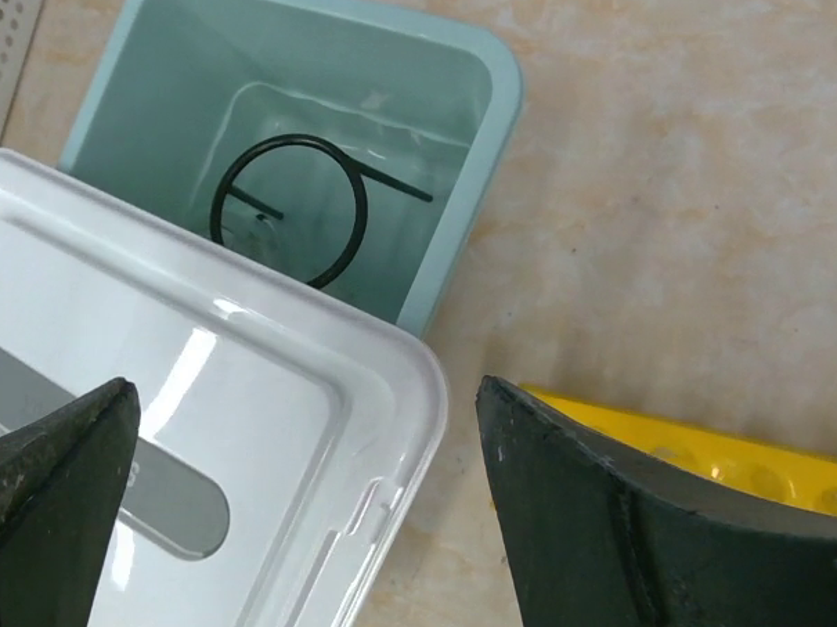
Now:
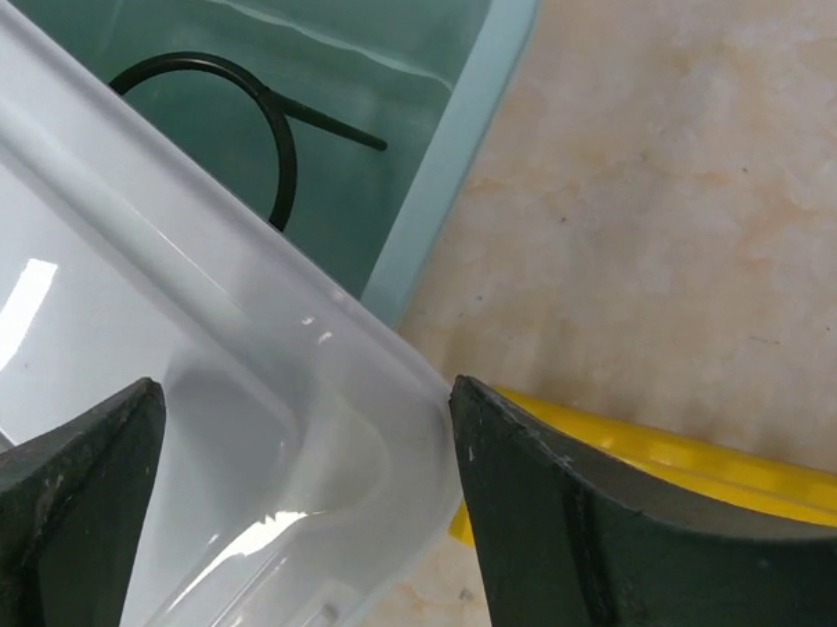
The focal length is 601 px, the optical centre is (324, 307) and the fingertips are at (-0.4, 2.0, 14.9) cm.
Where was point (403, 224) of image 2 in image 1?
[431, 256]
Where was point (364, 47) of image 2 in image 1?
[412, 126]
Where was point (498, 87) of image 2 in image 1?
[496, 153]
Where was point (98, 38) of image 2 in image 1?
[217, 127]
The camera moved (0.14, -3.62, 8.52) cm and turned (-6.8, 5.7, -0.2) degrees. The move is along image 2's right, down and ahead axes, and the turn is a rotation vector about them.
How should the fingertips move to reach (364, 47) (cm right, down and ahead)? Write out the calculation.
Same point in image 1: (412, 126)
Lens distortion: small
With the camera's turn undone = (412, 126) rotated by (6.8, -5.7, 0.2) degrees = (355, 47)
Parallax in x = 355 − 364 = -9 px, too small to triangulate
Depth by eye ≈ 26.3 cm
Right of the camera = (x − centre x) × depth ÷ focal length = (364 − 324) × 26.3 ÷ 601 = 1.8 cm
Down from the camera = (y − centre y) × depth ÷ focal length = (47 − 307) × 26.3 ÷ 601 = -11.4 cm
From the fingertips = (right, down, depth) − fingertips = (1.8, -11.4, 26.3) − (-0.4, 2.0, 14.9) = (2.2, -13.4, 11.4) cm
Between the fingers? no
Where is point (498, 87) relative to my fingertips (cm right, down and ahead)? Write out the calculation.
Same point in image 1: (496, 153)
Lens distortion: small
With the camera's turn undone = (496, 153) rotated by (6.8, -5.7, 0.2) degrees = (439, 79)
Parallax in x = 439 − 498 = -59 px
Pixels from centre = 439 − 324 = 115 px
Depth = (focal length × move right − pixels from centre × move ahead) ÷ parallax = (601 × 0.14 − 115 × 8.52) ÷ (-59) = (84.14 − 979.8) ÷ (-59) = -895.66 ÷ (-59) = 15.2 cm
Right of the camera = (x − centre x) × depth ÷ focal length = (498 − 324) × 15.2 ÷ 601 = 4.4 cm
Down from the camera = (y − centre y) × depth ÷ focal length = (87 − 307) × 15.2 ÷ 601 = -5.6 cm
From the fingertips = (right, down, depth) − fingertips = (4.4, -5.6, 15.2) − (-0.4, 2.0, 14.9) = (4.8, -7.6, 0.3) cm
Between the fingers? no
